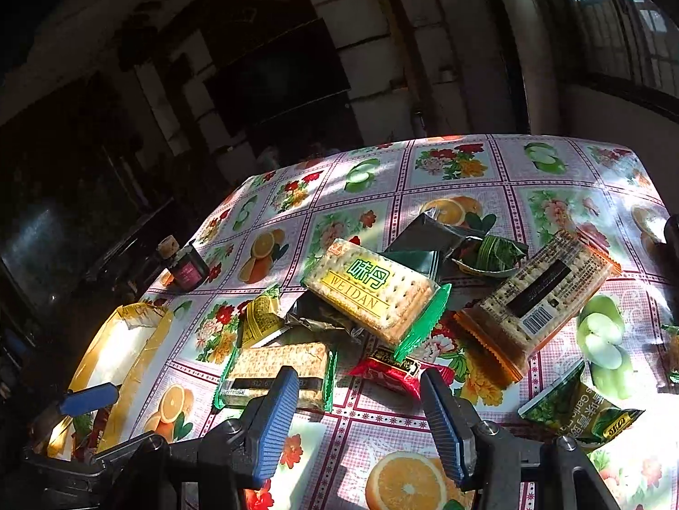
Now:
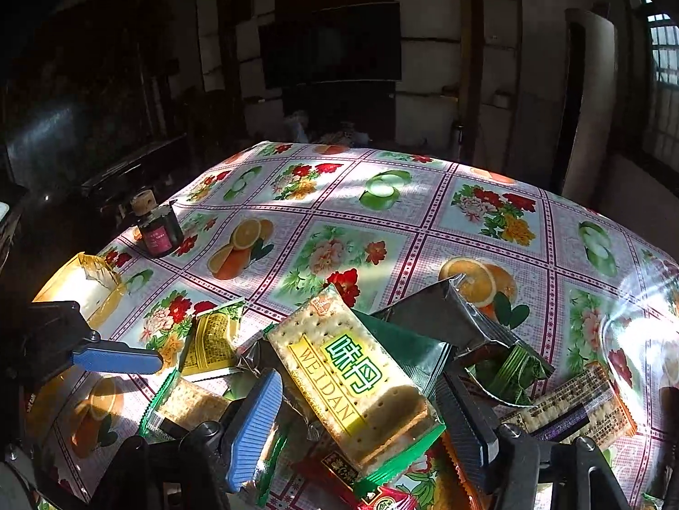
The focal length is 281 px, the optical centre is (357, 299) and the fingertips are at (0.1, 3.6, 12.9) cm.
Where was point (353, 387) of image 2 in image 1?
[372, 287]
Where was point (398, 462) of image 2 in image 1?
[421, 326]
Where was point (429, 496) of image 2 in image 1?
[463, 368]
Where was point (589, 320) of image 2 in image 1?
[549, 207]
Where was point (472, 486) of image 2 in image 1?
[493, 345]
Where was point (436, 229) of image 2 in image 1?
[408, 188]
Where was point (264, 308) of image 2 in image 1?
[295, 287]
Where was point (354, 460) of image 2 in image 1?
[388, 337]
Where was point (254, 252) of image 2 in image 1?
[274, 255]
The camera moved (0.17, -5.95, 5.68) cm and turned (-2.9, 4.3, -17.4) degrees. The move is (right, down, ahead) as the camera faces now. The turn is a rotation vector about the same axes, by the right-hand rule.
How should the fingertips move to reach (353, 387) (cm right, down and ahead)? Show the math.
Match in image 1: (372, 287)
Lens distortion: small
Without the rotation = (372, 287) rotated by (2.9, -4.3, 17.4) degrees = (356, 275)
Parallax in y = 275 - 387 = -112 px
Pixels from centre = 275 - 299 = -24 px
Depth = (focal length * move down - pixels from centre * move ahead) / parallax = (281 * (-5.95) - (-24) * 5.68) / (-112) = (-1671.95 - (-136.32)) / (-112) = -1535.63 / (-112) = 13.7 cm
Right of the camera ≈ -0.2 cm
Down from the camera ≈ 4.5 cm
Offset = (right, down, depth) - fingertips = (-0.2, 4.5, 13.7) - (0.1, 3.6, 12.9) = (-0.3, 0.9, 0.8) cm
Between the fingers? maybe
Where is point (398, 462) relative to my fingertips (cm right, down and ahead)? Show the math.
Match in image 1: (421, 326)
Lens distortion: too large to triangulate
Depth ≈ 11.6 cm
Right of the camera ≈ 2.0 cm
Down from the camera ≈ 7.7 cm
Offset = (right, down, depth) - fingertips = (2.0, 7.7, 11.6) - (0.1, 3.6, 12.9) = (1.9, 4.1, -1.3) cm
Between the fingers? no
